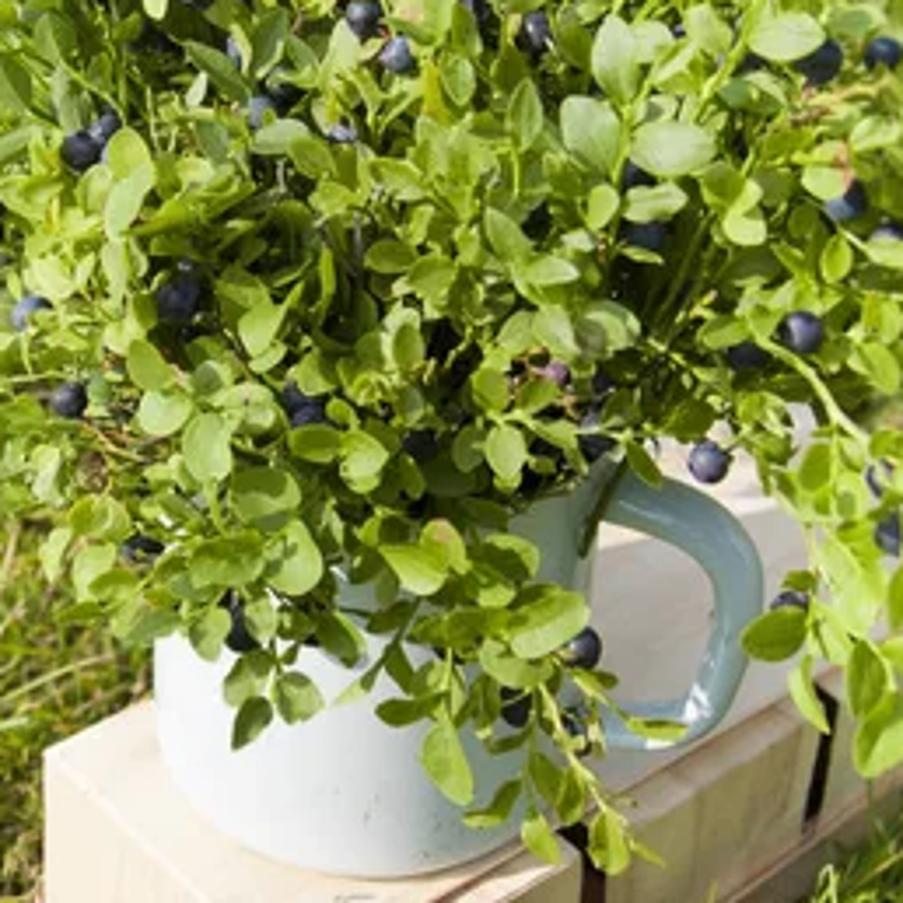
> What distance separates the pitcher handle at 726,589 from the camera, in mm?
734 millimetres
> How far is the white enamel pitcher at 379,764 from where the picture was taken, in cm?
73.1 centimetres
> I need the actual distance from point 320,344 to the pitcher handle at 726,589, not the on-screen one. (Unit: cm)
10.6 centimetres
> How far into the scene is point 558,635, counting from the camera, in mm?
679 millimetres
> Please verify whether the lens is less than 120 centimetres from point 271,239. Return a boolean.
True
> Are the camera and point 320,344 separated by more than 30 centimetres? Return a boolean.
True
